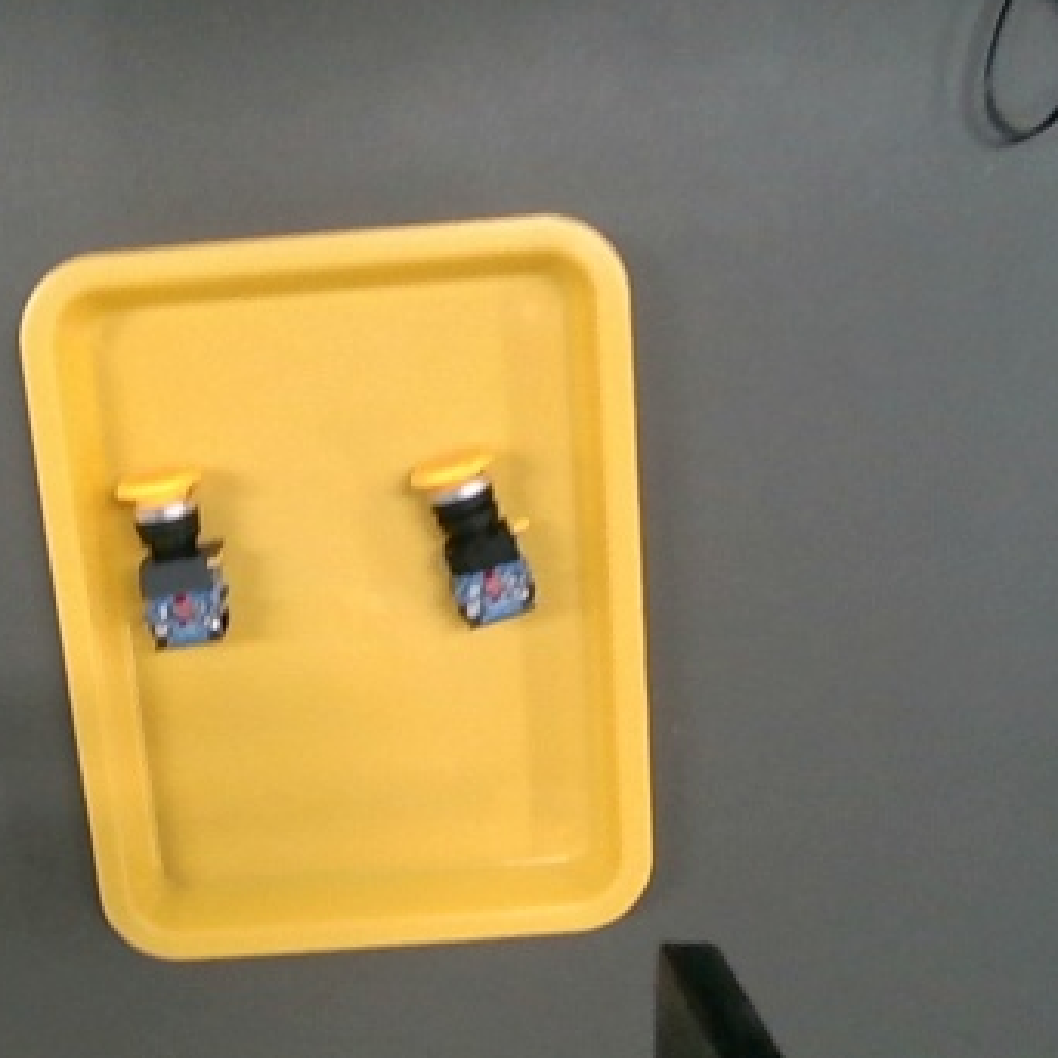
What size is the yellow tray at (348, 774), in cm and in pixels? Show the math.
True size ≈ 33.4 cm
Edge pixels: (318, 237), (374, 943)
Size in the image = sqrt((374 - 318)^2 + (943 - 237)^2) = 708 px
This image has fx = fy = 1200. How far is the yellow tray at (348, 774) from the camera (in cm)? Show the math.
Distance = focal length * true size / size in the image = 1200 * 33.4 / 708 = 56.6 cm
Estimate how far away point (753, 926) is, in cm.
60.5
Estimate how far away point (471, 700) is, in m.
0.583
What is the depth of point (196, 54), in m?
0.525
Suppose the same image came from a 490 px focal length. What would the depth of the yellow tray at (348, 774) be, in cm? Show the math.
Distance = focal length * true size / size in the image = 490 * 33.4 / 708 = 23.1 cm
